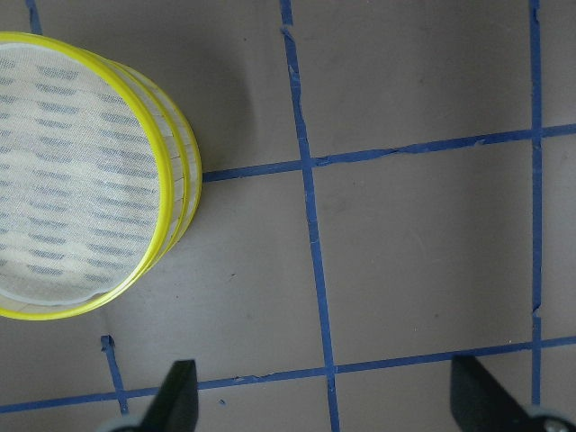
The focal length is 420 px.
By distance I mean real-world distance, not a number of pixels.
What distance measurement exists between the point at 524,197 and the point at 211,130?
0.333 m

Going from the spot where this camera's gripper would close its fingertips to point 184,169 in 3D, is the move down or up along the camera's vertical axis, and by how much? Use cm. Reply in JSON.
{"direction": "up", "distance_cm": 9.8}

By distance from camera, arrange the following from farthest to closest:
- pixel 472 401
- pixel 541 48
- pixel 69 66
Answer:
pixel 541 48 > pixel 69 66 > pixel 472 401

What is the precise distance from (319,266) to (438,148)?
0.574 feet

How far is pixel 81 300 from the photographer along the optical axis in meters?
0.354

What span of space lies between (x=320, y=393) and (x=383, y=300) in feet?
0.445

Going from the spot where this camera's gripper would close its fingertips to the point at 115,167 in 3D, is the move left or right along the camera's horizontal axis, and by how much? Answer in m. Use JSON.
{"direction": "left", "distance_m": 0.155}

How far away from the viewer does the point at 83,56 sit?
0.962 feet

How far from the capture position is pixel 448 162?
431mm

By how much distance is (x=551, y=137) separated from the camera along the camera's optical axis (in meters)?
0.425

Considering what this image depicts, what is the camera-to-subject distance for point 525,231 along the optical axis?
447mm

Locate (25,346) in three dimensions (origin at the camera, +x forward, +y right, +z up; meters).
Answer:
(0.476, -0.302, -0.149)

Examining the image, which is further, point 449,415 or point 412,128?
point 449,415

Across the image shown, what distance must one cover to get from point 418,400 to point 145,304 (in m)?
0.334

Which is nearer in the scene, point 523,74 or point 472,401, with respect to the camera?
point 472,401

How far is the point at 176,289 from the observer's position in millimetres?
462

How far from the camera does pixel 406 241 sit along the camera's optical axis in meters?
0.450

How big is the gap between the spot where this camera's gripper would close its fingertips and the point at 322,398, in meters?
0.366

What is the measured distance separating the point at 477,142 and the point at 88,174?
0.369m

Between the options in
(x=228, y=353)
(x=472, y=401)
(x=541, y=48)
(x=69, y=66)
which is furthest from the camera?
(x=228, y=353)

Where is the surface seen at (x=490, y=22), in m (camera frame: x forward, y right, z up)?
(0.402, 0.194, 0.187)

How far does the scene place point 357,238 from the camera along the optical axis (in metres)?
0.449

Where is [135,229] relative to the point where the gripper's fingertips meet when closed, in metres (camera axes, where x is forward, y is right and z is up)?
(0.197, -0.143, 0.047)

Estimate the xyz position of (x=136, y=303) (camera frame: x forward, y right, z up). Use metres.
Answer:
(0.465, -0.171, -0.097)

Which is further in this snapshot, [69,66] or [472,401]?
[69,66]

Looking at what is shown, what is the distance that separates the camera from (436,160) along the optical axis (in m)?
0.431

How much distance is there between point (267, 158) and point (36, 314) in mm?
247
